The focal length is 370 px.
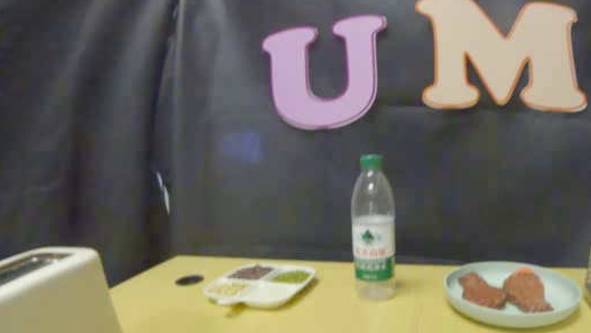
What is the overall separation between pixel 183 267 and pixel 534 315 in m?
0.69

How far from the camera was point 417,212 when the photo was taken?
840mm

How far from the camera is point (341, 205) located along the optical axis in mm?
919

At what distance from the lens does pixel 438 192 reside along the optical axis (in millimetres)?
820

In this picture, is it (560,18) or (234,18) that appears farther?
(234,18)

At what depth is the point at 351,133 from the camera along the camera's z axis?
920 mm

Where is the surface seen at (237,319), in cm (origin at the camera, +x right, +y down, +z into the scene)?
(-9.3, 24.1, 49.4)

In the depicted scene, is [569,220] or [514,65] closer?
[569,220]

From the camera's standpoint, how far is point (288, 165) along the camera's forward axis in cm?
98.1

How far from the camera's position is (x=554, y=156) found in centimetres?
70.4

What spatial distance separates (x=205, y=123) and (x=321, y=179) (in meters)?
0.41

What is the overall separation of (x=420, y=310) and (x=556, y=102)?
637 millimetres

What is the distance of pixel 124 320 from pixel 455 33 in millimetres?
957

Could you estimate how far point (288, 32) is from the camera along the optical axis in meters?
1.01

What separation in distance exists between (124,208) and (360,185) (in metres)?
0.70

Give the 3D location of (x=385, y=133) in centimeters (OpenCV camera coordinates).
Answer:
(20.9, -9.5, 88.3)

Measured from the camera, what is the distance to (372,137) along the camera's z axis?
2.945 feet

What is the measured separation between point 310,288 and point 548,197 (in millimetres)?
577

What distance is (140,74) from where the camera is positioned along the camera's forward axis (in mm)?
1048

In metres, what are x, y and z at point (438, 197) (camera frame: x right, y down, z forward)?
(0.327, 0.075, 0.820)

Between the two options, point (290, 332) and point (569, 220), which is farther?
point (569, 220)

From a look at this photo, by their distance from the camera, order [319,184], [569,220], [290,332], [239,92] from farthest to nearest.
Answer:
[239,92]
[319,184]
[569,220]
[290,332]

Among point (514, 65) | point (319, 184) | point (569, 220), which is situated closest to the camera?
point (569, 220)
